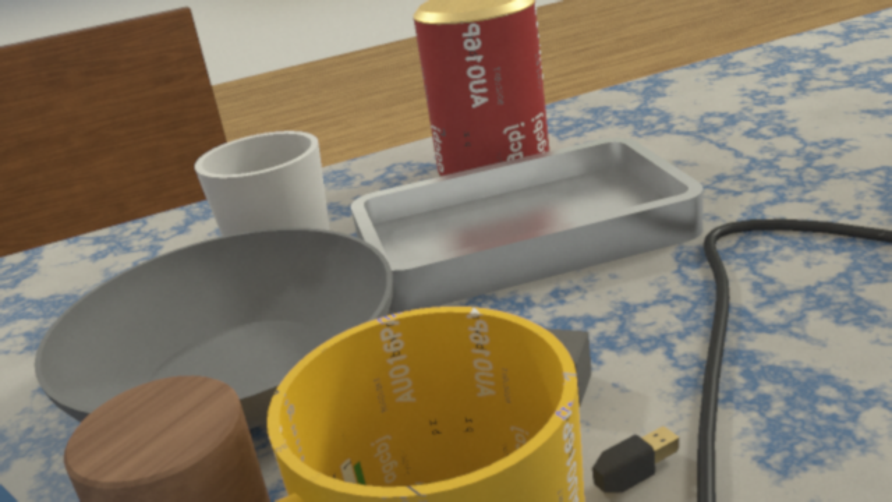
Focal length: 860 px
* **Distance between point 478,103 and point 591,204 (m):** 0.091
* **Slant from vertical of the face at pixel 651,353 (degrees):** 90
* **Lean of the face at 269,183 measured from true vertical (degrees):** 4
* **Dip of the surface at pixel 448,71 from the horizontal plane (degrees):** 90
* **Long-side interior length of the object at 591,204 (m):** 0.159
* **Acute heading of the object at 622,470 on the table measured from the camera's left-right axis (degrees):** 30
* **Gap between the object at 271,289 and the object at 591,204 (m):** 0.010
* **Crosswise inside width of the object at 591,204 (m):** 0.090
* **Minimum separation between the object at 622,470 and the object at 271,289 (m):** 0.098
